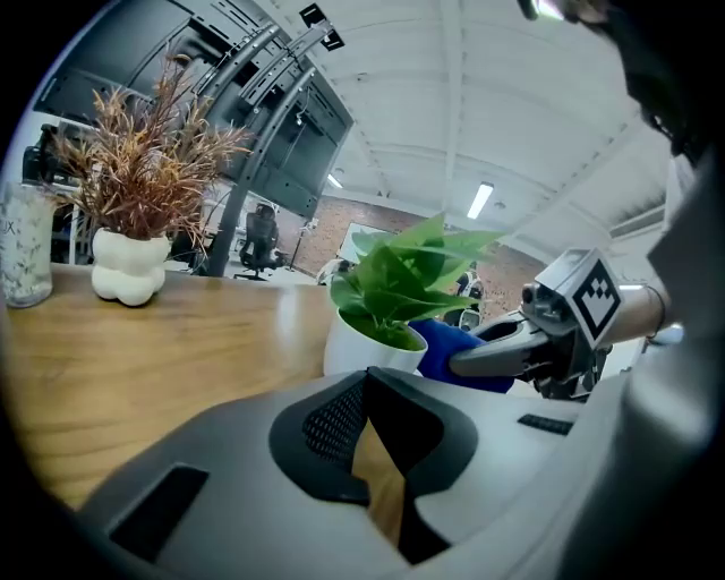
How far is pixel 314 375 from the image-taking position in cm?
17.6

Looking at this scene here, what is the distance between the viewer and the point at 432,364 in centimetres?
17.2

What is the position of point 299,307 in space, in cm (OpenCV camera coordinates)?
(-13.7, 3.7, 34.8)

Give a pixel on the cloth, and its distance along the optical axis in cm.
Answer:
[437,351], 17.2 cm

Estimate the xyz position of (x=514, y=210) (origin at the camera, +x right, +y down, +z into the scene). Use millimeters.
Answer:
(2656, -1413, 2277)

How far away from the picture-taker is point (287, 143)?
51.2 cm

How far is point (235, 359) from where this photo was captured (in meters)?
0.143

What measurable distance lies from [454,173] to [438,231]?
10.049 feet

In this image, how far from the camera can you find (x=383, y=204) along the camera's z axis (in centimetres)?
347.2

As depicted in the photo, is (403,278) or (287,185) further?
(287,185)

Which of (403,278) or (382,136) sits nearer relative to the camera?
(403,278)

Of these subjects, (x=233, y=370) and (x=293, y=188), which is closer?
(x=233, y=370)

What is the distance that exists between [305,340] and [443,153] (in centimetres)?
285.8

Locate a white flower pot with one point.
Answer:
[365,348]

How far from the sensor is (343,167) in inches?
114.37

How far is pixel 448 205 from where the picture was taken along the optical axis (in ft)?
10.084

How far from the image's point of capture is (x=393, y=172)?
276.2cm

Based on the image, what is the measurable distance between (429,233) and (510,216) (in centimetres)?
384.6

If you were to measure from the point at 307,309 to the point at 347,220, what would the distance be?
11.794ft
